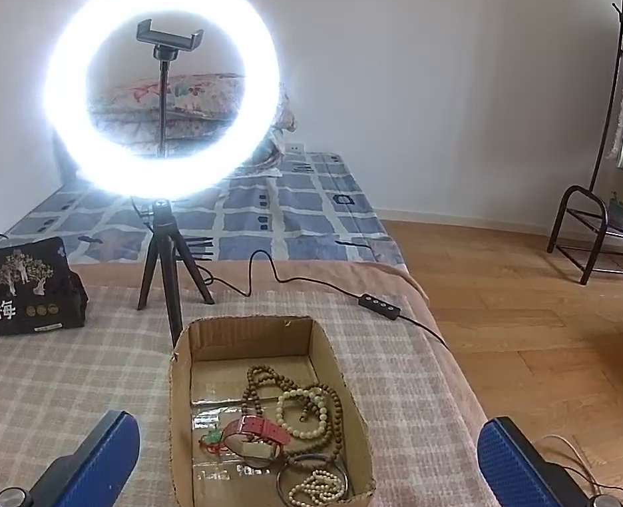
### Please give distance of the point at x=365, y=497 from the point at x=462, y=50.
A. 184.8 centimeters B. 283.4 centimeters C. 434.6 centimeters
A. 184.8 centimeters

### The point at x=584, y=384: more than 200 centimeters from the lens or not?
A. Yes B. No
B. No

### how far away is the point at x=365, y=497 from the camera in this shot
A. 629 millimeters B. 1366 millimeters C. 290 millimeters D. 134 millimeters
C. 290 millimeters

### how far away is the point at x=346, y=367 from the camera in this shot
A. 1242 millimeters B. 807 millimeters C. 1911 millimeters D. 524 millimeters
D. 524 millimeters

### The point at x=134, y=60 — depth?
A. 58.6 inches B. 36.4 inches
A. 58.6 inches

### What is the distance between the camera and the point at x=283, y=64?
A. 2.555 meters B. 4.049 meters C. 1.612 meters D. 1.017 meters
C. 1.612 meters

